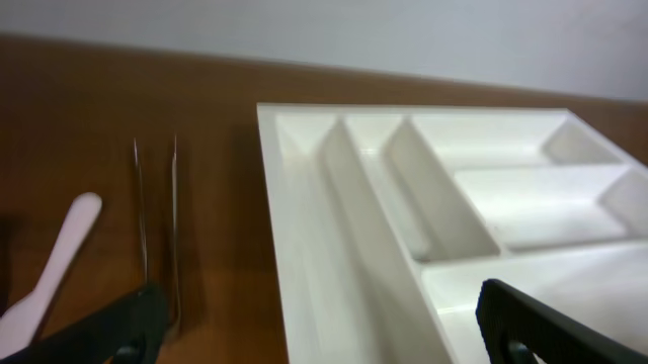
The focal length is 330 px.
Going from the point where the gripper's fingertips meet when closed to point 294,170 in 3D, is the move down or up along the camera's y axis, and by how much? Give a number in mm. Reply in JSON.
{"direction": "up", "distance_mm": 47}

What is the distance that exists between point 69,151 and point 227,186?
6.68 inches

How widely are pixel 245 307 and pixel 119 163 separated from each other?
0.687 feet

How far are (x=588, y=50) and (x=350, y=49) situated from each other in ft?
1.463

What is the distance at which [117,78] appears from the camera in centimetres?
45.9

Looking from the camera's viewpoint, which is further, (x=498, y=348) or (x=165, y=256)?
(x=165, y=256)

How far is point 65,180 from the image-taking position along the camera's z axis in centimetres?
30.7

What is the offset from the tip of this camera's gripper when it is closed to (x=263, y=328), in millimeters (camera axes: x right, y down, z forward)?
(-42, 69, 137)

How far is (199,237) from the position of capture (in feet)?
0.924

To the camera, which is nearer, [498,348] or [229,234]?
[498,348]

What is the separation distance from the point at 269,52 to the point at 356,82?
15.7cm

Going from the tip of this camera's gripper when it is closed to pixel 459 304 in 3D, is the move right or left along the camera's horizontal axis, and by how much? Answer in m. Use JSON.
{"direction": "right", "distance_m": 0.108}

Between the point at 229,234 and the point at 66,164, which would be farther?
the point at 66,164

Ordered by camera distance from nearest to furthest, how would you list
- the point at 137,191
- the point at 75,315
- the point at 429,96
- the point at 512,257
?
the point at 75,315 → the point at 512,257 → the point at 137,191 → the point at 429,96

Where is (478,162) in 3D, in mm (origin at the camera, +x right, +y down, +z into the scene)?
(200, -27, 427)

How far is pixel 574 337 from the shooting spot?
61mm

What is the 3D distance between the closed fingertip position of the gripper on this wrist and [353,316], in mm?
168

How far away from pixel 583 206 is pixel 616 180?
0.047 m

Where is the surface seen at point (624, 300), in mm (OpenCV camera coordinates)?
(272, 107, 296)

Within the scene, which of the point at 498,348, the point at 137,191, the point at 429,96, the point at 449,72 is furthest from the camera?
the point at 449,72

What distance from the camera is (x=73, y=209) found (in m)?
0.279

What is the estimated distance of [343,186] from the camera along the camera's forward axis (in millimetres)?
334

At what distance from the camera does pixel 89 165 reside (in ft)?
1.070

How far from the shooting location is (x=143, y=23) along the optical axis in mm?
513

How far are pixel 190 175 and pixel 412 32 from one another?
0.439 meters

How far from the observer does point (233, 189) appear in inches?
13.00

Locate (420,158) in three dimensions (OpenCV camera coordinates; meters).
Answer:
(0.104, -0.027, 0.357)
